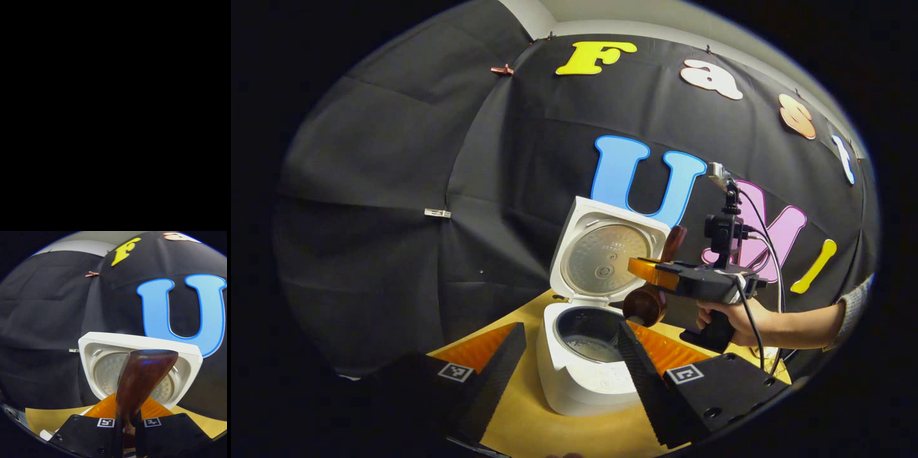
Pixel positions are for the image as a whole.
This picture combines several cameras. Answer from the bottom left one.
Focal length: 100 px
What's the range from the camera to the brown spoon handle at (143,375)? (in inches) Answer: It's roughly 2.4 inches from the lens.
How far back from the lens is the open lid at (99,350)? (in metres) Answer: Close to 0.186 metres.
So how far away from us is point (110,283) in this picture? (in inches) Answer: The depth is 20.6 inches.
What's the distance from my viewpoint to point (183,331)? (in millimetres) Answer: Approximately 258 millimetres.
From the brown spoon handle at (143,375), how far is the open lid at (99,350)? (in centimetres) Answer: That's roughly 13.4 centimetres.
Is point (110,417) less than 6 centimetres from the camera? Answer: No
